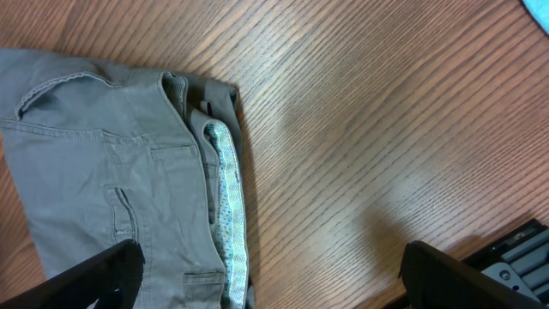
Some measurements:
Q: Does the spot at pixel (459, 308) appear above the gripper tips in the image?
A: No.
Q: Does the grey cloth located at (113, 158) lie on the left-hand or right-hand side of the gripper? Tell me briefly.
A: Confirmed: left.
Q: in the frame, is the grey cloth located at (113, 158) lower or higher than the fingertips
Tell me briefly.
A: The grey cloth located at (113, 158) is higher in the frame.
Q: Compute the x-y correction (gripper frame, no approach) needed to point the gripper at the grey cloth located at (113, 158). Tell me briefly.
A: Shift 17.5 cm left and 6.0 cm down.
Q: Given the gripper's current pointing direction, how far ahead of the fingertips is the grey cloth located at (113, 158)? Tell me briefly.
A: About 20.1 cm along the axis.
